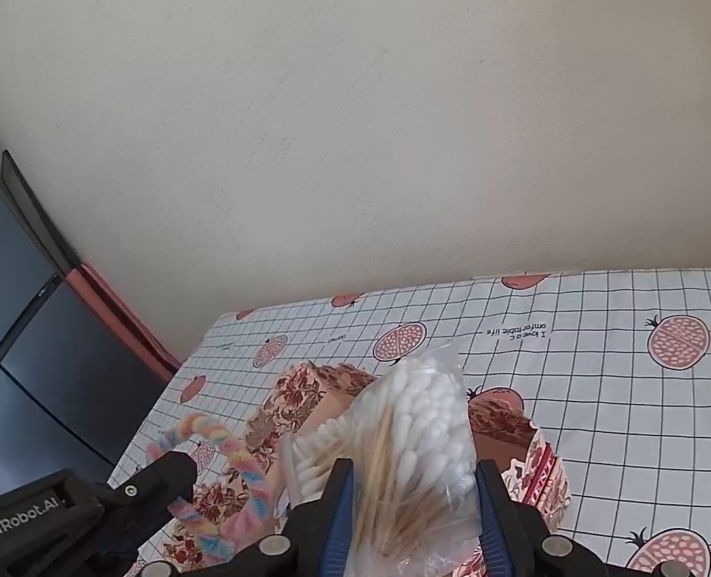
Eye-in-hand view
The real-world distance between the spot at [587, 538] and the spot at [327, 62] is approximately 574 mm.
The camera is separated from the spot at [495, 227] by 511 mm.
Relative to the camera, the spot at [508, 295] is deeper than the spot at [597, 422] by 180 mm.
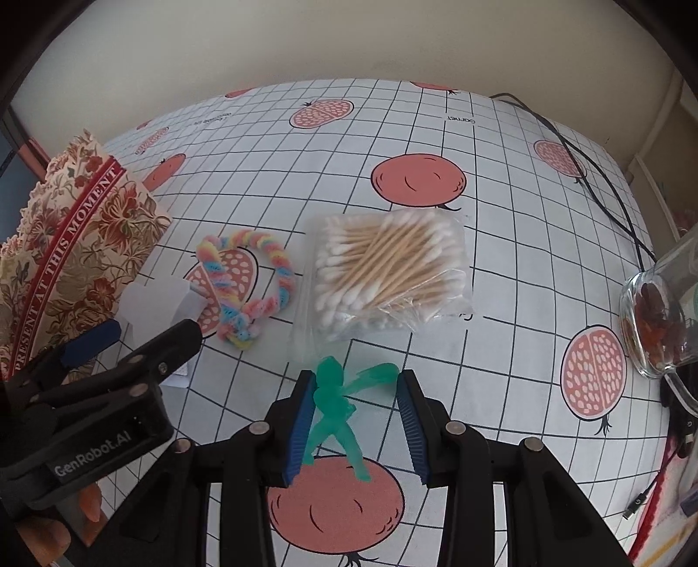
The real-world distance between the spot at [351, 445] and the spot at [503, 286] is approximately 124 mm.
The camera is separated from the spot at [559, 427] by 108 mm.
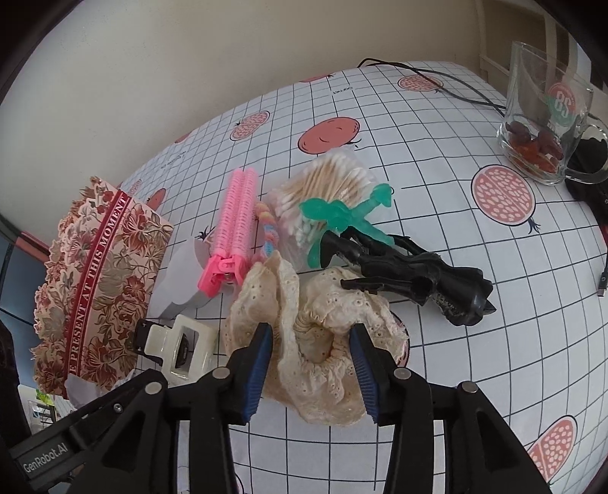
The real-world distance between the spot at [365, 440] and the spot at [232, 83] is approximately 570 mm.
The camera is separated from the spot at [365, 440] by 108 mm.
